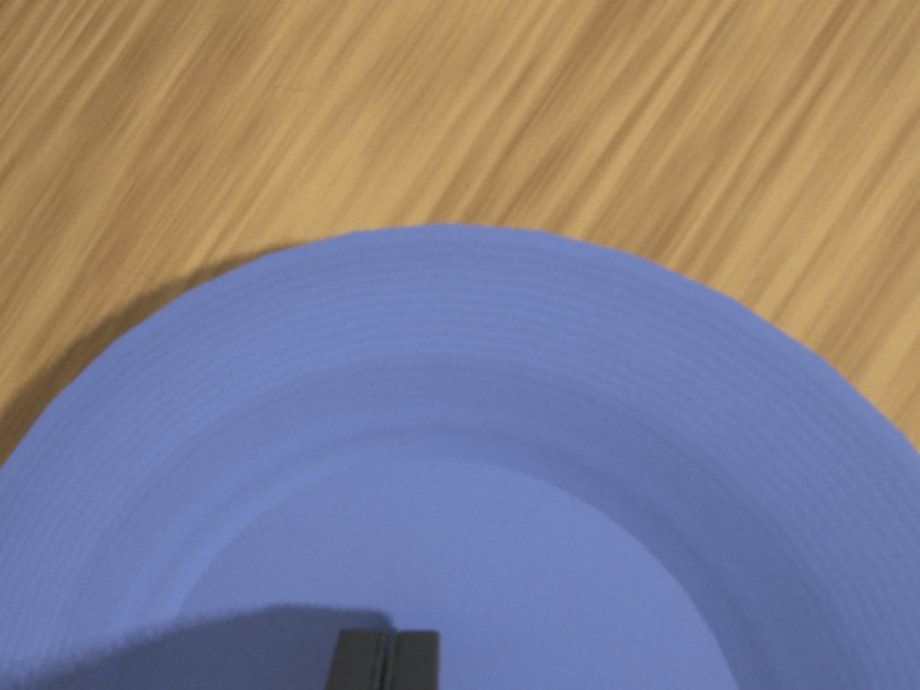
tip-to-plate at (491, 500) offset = 1.9 cm right; 3.0 cm up; 1.4 cm forward
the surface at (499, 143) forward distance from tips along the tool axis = 4.5 cm
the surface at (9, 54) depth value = 16.9 cm
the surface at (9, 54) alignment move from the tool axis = 9.8 cm left; 12.3 cm up
